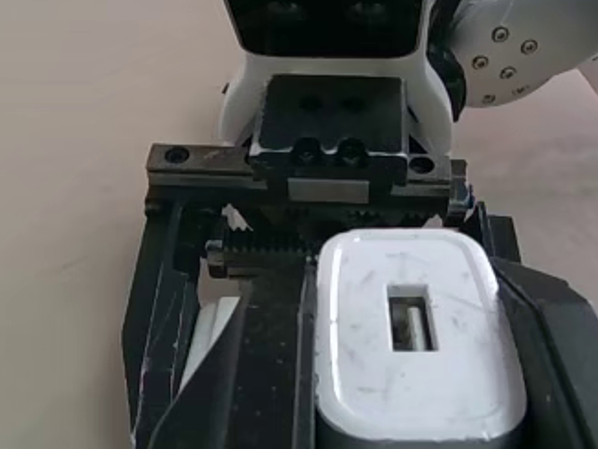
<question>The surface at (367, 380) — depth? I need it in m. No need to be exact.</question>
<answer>0.08</answer>
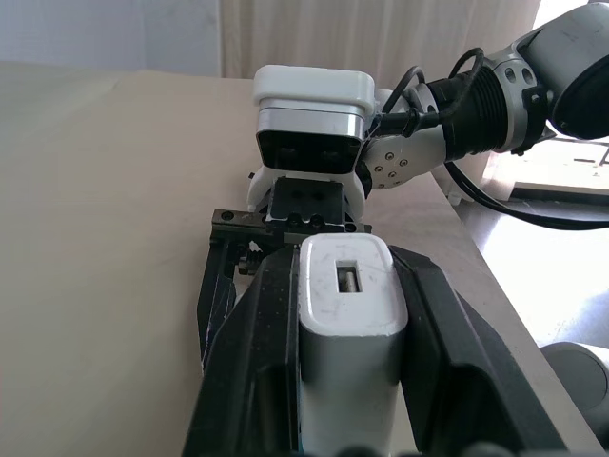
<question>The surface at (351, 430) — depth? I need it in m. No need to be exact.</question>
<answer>0.08</answer>
